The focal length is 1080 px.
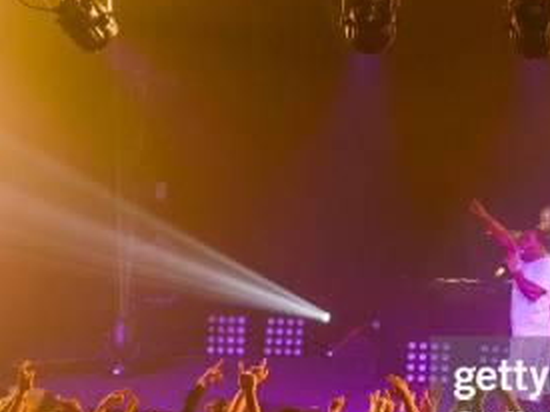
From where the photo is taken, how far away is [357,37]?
7.16m

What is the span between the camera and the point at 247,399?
476 cm

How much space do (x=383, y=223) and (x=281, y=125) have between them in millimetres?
1726

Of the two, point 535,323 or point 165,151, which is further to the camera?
point 165,151

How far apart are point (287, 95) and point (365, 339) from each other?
3241 mm

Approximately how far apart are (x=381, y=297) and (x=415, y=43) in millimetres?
2955

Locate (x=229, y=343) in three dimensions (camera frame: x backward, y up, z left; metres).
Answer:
(-12.47, -1.58, 0.53)

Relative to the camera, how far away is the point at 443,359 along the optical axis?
1145 centimetres

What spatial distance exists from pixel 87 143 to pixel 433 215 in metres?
4.12

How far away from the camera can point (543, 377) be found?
992cm

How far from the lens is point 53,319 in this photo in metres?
12.6

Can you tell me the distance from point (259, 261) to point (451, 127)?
279cm

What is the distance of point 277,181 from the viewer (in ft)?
43.4

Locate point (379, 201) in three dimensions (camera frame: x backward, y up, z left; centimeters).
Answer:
(-1284, 6, -124)

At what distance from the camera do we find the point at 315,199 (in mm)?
13066

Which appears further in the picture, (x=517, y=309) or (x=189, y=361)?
(x=189, y=361)

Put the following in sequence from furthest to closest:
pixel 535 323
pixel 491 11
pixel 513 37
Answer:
1. pixel 491 11
2. pixel 535 323
3. pixel 513 37

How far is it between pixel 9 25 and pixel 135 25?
4.91 ft

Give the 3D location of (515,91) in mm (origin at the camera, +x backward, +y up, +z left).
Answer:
(-12351, 1314, -2744)

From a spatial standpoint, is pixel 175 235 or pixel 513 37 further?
pixel 175 235

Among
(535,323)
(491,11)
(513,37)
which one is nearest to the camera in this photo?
(513,37)

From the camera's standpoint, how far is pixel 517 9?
22.4 ft

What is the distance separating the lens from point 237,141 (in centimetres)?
1332
